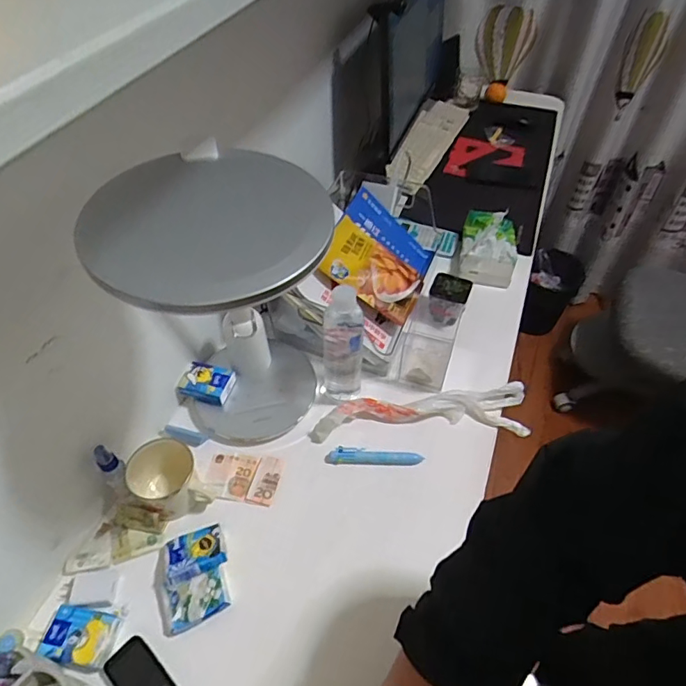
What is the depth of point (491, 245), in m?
0.97
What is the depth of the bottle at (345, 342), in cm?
73.6
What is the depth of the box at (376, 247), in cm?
89.4
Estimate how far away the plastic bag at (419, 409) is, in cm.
78.2
